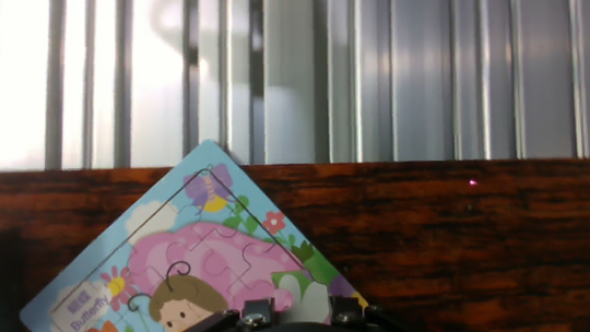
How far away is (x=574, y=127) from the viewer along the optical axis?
304 mm

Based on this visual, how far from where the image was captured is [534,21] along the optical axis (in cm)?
31.0

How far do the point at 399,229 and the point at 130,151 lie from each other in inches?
6.66

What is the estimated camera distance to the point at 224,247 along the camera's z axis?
0.953 feet

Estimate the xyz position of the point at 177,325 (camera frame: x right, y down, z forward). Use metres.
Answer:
(-0.068, 0.092, 0.287)

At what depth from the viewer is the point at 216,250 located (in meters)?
0.290

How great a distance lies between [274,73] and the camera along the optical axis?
0.306 meters

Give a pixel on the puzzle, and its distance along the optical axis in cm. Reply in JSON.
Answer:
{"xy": [186, 262], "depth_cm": 29.0}

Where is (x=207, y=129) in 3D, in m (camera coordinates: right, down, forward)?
(-0.054, -0.022, 0.303)

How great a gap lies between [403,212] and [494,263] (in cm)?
6.3

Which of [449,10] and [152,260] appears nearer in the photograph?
[152,260]

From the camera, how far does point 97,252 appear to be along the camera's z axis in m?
0.291

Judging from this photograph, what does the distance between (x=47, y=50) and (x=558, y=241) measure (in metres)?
0.332

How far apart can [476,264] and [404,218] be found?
0.168 feet

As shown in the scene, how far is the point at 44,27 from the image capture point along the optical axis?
307mm

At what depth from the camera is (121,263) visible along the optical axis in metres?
0.290
